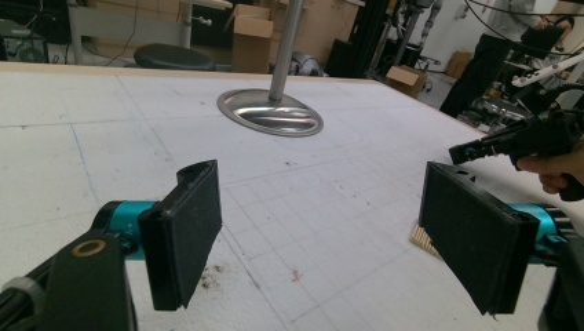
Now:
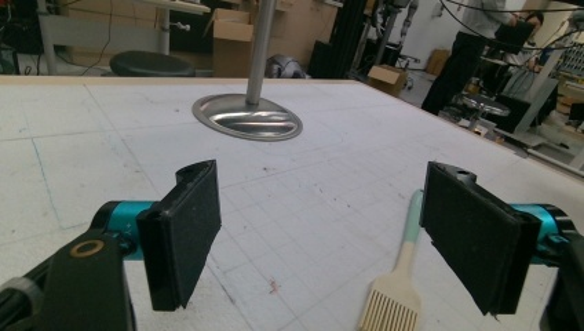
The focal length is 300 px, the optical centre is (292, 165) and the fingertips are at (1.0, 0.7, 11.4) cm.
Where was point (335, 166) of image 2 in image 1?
[355, 164]
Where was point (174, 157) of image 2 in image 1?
[200, 148]
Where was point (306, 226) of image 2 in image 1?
[327, 221]
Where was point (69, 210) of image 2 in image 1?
[106, 192]
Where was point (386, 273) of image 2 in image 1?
[404, 270]
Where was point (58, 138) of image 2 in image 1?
[94, 125]
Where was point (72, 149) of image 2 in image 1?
[106, 136]
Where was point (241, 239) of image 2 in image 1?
[265, 229]
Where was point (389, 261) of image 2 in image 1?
[407, 258]
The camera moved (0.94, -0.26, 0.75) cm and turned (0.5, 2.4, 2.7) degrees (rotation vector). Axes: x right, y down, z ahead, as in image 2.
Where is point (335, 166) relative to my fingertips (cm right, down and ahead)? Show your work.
Match in image 1: (355, 164)
Lens distortion: small
With the camera's turn undone = (355, 164) rotated by (-0.5, -2.4, -2.7) degrees = (342, 164)
Disparity in x = 342 - 335 = 7 px, too small to triangulate
Estimated depth ≈ 34.3 cm
Right of the camera = (x - centre x) · depth / focal length = (335 - 292) · 34.3 / 300 = 4.9 cm
Down from the camera = (y - centre y) · depth / focal length = (166 - 165) · 34.3 / 300 = 0.1 cm
From the fingertips = (right, down, depth) - fingertips = (4.9, 0.1, 34.3) - (1.0, 0.7, 11.4) = (3.9, -0.6, 22.9) cm
Would closing now pinch that exact spot? no
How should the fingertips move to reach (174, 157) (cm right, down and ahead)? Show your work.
Match in image 1: (200, 148)
Lens distortion: small, but the shift is too small to rely on once the turn is undone
Estimated depth ≈ 28.3 cm
Right of the camera = (x - centre x) · depth / focal length = (174 - 292) · 28.3 / 300 = -11.1 cm
Down from the camera = (y - centre y) · depth / focal length = (157 - 165) · 28.3 / 300 = -0.8 cm
From the fingertips = (right, down, depth) - fingertips = (-11.1, -0.8, 28.3) - (1.0, 0.7, 11.4) = (-12.1, -1.5, 16.9) cm
Would closing now pinch that exact spot? no
